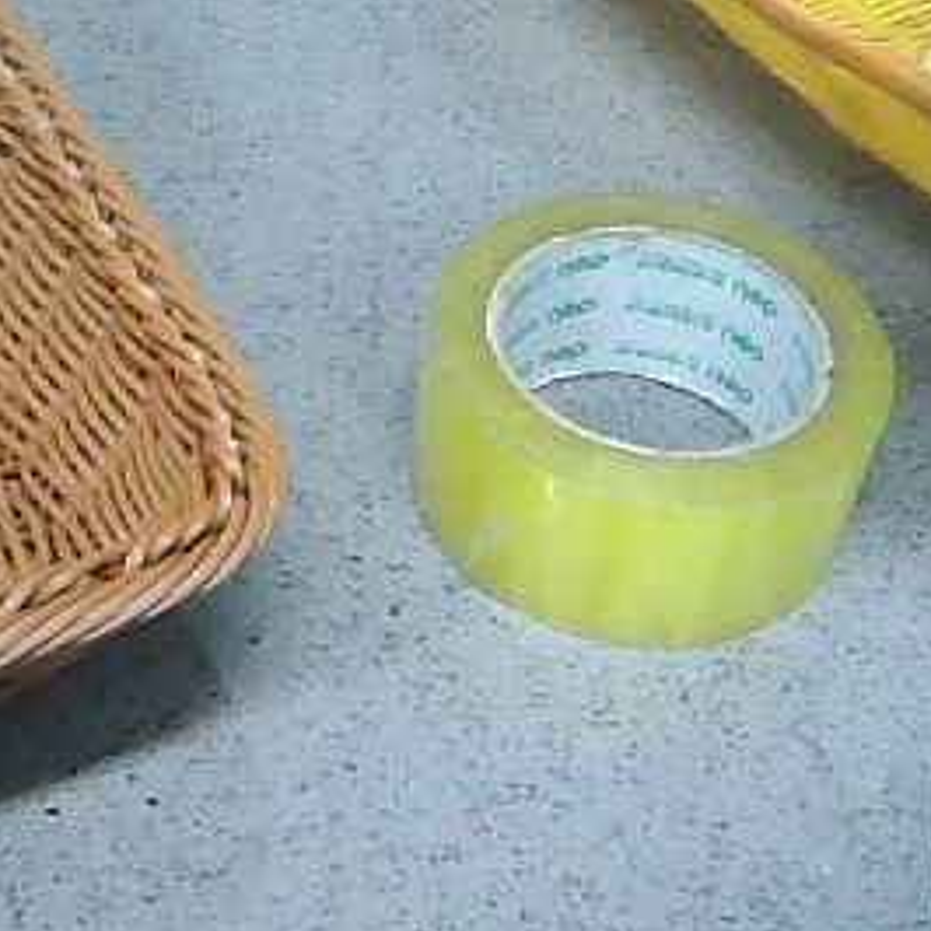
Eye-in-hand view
Am I right that the tape is wider than 20 cm?
A: No B: Yes
Answer:
A
